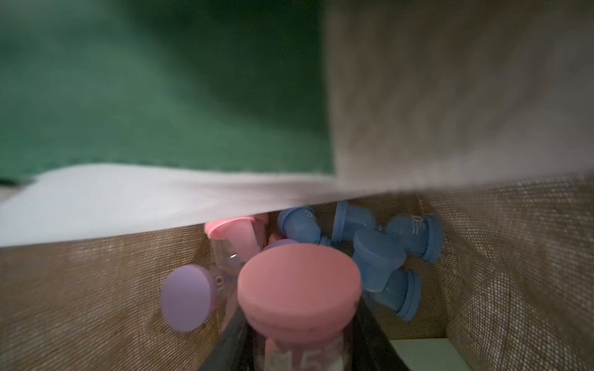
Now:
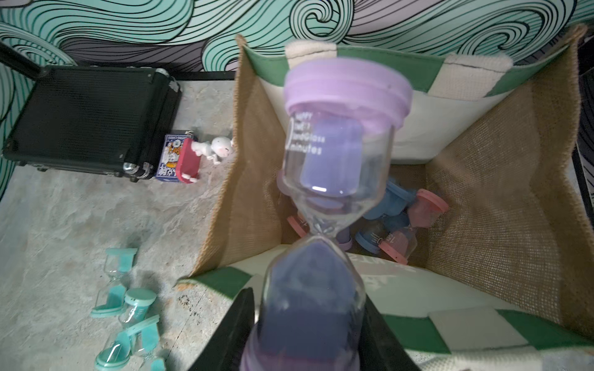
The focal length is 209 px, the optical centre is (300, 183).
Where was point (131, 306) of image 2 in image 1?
out of view
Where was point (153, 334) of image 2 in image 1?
out of view
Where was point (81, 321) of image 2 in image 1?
out of view
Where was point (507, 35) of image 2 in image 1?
out of view
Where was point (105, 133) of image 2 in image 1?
out of view
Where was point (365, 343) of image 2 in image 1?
on the gripper
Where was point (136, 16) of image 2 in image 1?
out of view
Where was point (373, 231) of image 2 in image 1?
hidden
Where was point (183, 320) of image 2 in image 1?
out of view
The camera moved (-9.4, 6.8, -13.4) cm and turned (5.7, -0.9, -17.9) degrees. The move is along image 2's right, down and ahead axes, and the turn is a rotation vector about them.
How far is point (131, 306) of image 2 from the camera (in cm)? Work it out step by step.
In image 1: out of view, so can't triangulate
Depth ≈ 33.2 cm
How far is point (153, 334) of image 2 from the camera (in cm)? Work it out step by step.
In image 1: out of view, so can't triangulate
Depth ≈ 33.8 cm
